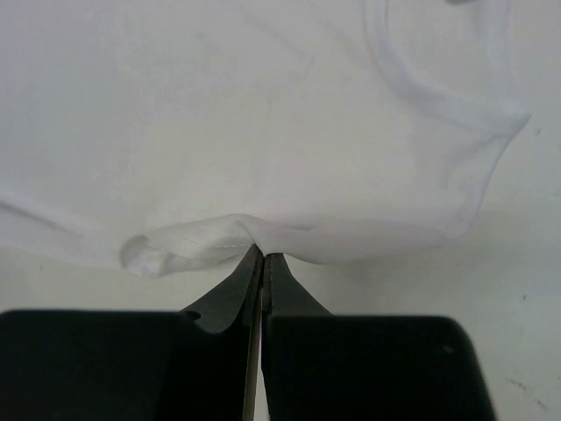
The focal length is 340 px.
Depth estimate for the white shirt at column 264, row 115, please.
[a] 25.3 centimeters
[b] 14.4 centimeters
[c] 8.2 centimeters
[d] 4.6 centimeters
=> [a] 25.3 centimeters
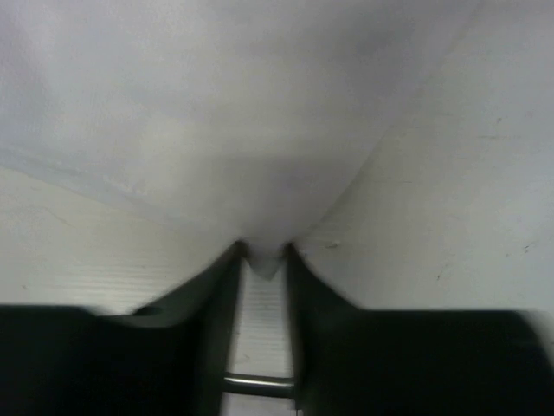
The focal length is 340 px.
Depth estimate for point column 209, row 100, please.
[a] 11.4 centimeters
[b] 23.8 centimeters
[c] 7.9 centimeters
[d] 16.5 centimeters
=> [a] 11.4 centimeters
